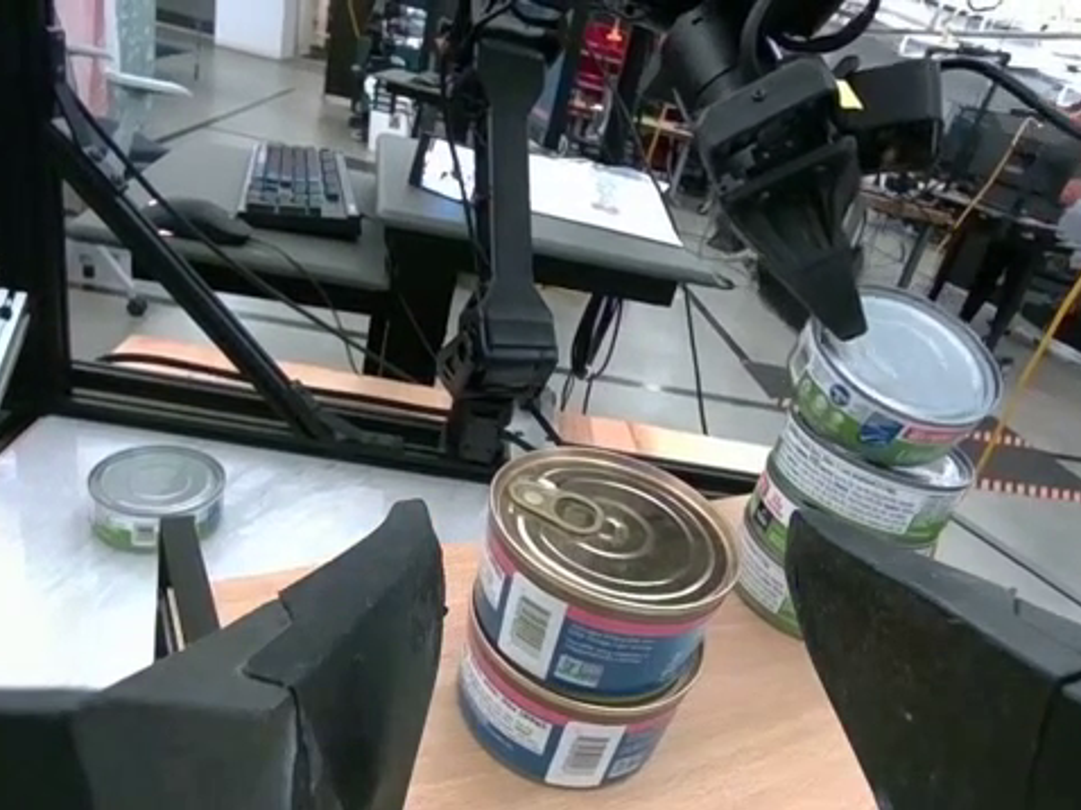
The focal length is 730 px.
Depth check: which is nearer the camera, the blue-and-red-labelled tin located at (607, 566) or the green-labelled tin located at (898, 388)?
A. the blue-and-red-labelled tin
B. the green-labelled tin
A

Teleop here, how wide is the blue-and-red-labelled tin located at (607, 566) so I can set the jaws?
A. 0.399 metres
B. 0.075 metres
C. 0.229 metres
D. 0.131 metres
B

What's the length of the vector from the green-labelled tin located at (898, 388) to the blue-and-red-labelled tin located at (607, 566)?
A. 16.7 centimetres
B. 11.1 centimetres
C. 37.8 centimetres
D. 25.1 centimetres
A

